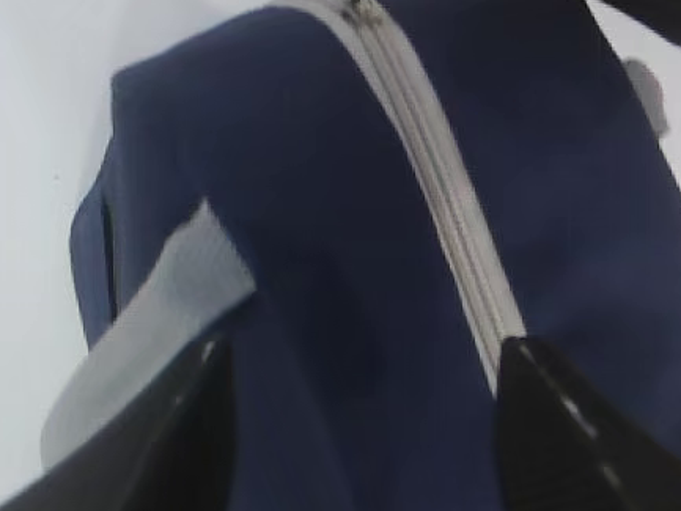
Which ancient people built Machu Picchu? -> The Inca built Machu Picchu in the 15th century.
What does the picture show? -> A close view of a dark blue fabric item with a light grey zipper strip and a grey piece on the left, lying on a pale surface, with dark blurry gripper parts at the bottom edge.
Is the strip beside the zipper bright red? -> No, the strip along the zipper is light grey.
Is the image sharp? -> No, the image is rather soft, and the dark shapes at the bottom are especially blurry.
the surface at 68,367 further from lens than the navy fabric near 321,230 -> Yes
